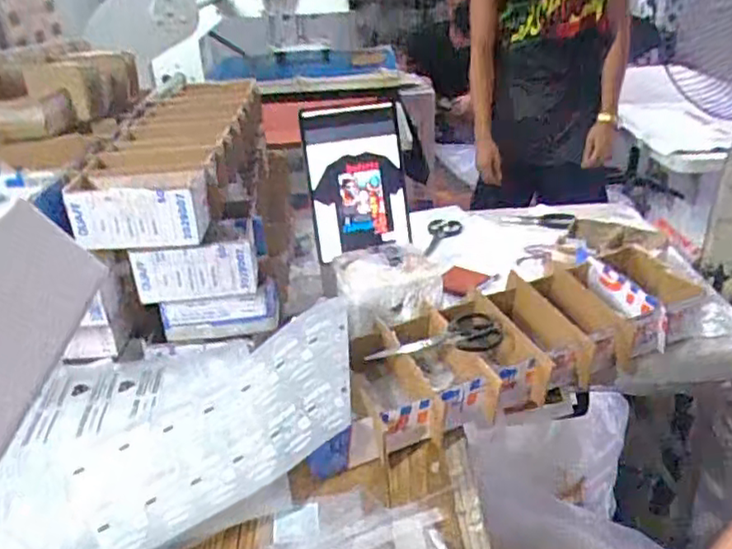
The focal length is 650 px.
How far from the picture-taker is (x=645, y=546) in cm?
98.3

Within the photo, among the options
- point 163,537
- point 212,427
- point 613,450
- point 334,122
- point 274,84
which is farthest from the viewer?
point 274,84

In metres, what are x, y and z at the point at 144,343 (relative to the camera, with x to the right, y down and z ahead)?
(-0.317, 0.099, 0.925)

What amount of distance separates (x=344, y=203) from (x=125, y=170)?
0.38 m

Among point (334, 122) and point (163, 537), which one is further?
point (334, 122)

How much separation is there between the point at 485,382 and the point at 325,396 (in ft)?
0.72

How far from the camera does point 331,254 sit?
3.716 feet

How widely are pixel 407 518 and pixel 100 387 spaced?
1.387 feet

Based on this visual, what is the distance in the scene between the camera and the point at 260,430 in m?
0.77

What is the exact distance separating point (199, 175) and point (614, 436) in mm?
1026

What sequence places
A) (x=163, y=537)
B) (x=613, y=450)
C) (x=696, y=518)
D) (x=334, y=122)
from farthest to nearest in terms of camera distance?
1. (x=696, y=518)
2. (x=613, y=450)
3. (x=334, y=122)
4. (x=163, y=537)

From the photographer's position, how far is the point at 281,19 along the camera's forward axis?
2.20 metres

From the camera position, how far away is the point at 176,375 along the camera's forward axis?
2.790 feet

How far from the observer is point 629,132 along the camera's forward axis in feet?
6.56

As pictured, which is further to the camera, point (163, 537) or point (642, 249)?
point (642, 249)

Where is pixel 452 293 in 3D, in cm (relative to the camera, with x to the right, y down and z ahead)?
(16.2, 3.6, 119.9)

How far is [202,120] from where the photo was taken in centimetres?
112.4

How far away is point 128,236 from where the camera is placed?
0.81m

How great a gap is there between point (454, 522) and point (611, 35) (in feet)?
5.55

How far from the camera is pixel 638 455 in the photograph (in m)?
1.61

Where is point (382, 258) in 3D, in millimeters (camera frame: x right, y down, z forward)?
(28, -27, 1069)

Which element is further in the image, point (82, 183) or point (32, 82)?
point (32, 82)

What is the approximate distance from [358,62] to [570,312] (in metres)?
1.47
